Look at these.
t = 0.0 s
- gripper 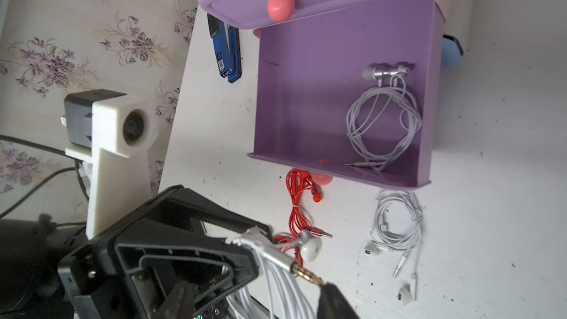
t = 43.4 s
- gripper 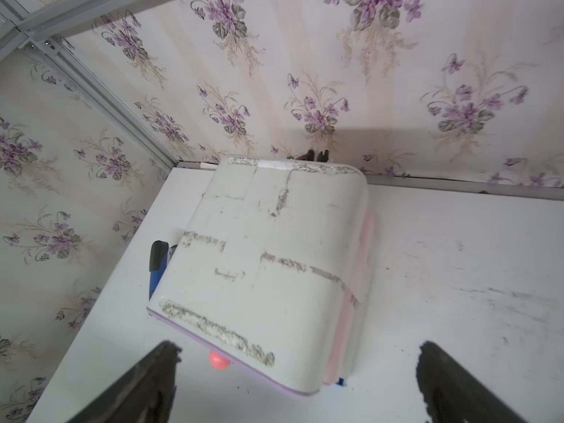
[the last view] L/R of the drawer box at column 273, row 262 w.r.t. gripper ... left
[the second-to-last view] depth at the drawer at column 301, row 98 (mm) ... 357
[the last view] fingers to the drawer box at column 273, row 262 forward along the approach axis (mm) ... 126
